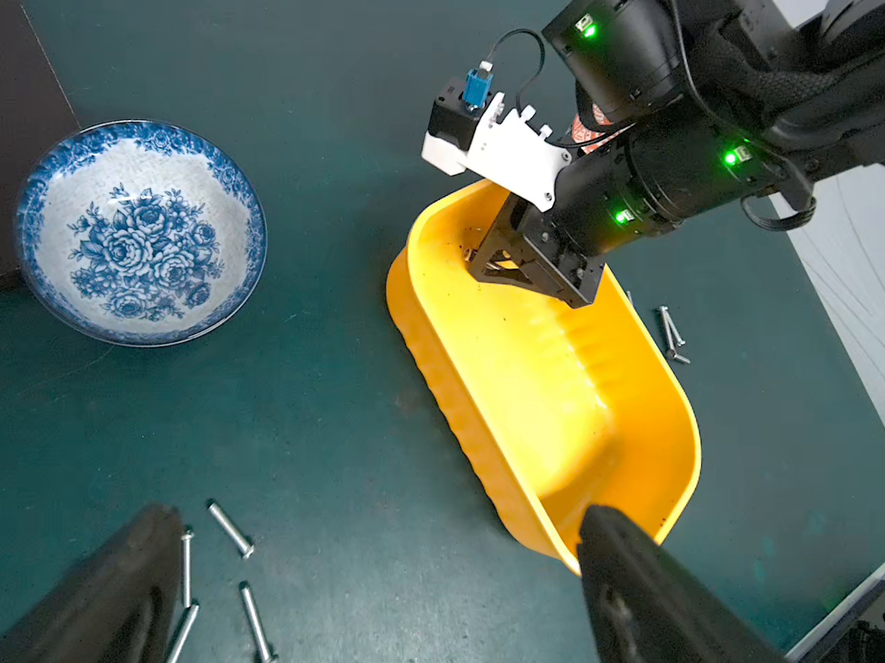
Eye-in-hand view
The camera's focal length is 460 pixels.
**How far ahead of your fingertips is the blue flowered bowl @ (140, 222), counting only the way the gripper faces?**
0.193 metres

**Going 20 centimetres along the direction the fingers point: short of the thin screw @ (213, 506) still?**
nope

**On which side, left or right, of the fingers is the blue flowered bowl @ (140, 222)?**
left

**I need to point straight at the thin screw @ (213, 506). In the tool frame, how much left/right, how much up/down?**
left 0.092 metres, down 0.131 metres

